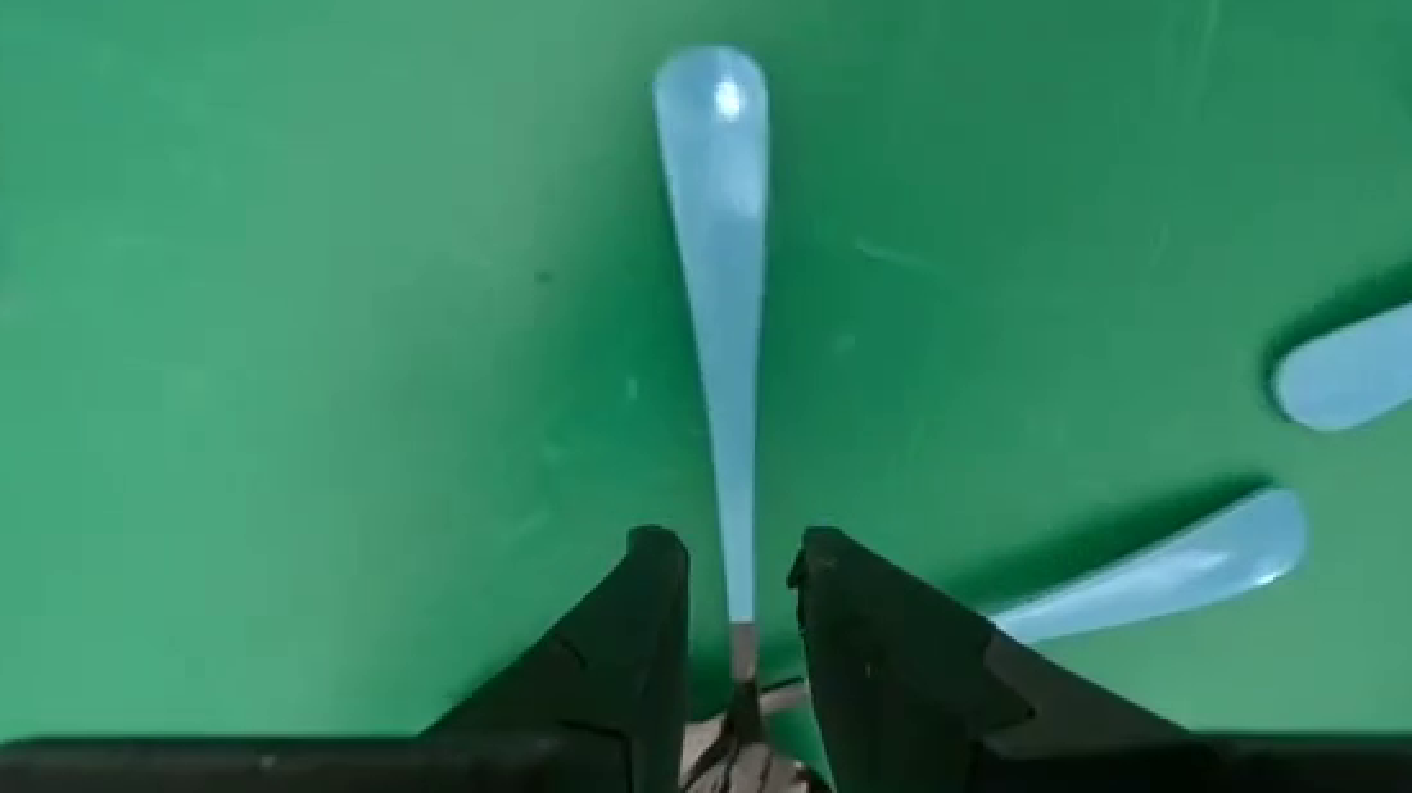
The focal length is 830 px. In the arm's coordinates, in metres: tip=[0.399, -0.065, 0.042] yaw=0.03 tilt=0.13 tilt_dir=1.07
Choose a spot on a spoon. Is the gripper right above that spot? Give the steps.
Spoon: at (717, 268)
Spot straight below the gripper: (711, 493)
Offset right in the image ≈ 0.000 m
Offset up in the image ≈ 0.038 m
Image right, in the arm's axes = (cos(yaw), sin(yaw)) = (cos(0.03), sin(0.03)) = (1.000, 0.030)
Image up, in the arm's axes = (-sin(yaw), cos(yaw)) = (-0.030, 1.000)
Move = offset right * image right + offset up * image up = 0.000 * (1.000, 0.030) + 0.038 * (-0.030, 1.000) = (-0.001, 0.038) m
Target = tip + move = (0.399, -0.065) + (-0.001, 0.038) = (0.398, -0.027) m
Distance to move = sqrt((-0.001)^2 + 0.038^2) = 0.038 m
Lined up (within 0.02 m)? 0.038 >= 0.02, so no
